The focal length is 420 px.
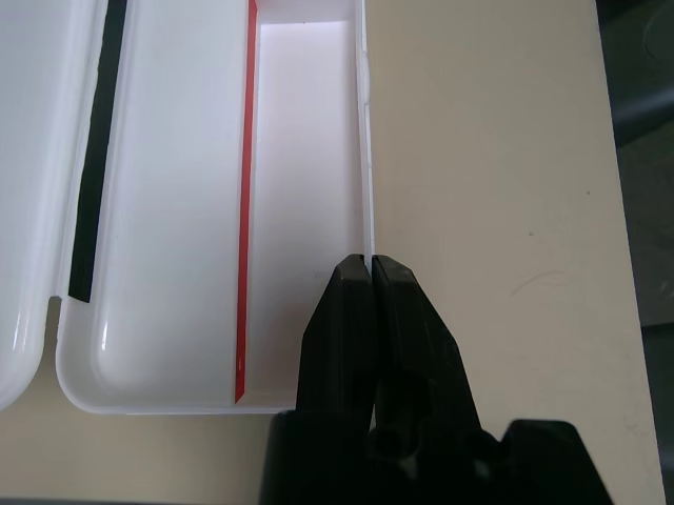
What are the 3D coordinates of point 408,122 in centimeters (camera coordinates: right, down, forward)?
(2.5, -4.7, 14.8)

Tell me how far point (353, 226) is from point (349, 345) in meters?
0.06

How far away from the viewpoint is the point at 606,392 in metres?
0.12

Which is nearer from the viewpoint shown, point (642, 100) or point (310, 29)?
point (310, 29)

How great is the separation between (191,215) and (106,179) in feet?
0.10

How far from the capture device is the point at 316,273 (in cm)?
13.0

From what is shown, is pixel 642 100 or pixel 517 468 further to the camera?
pixel 642 100

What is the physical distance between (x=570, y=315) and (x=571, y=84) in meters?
0.08

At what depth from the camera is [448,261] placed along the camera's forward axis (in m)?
0.14

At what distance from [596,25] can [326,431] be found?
0.17 metres

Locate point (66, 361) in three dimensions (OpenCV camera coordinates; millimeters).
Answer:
(-78, 31, 119)

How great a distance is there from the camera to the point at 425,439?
62 mm

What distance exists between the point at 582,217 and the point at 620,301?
2.9 cm

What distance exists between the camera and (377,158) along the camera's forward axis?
147 mm

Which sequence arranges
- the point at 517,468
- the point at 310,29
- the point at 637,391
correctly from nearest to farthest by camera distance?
the point at 517,468
the point at 637,391
the point at 310,29

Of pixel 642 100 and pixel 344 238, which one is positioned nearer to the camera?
pixel 344 238

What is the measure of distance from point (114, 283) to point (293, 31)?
111 millimetres

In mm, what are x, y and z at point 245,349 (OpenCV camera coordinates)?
(-28, 29, 126)

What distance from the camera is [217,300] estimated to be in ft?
0.42

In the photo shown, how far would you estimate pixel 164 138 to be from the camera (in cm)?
13.8

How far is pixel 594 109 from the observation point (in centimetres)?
14.2

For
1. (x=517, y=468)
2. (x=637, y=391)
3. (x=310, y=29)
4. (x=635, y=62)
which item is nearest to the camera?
(x=517, y=468)

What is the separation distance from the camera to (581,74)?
145 mm
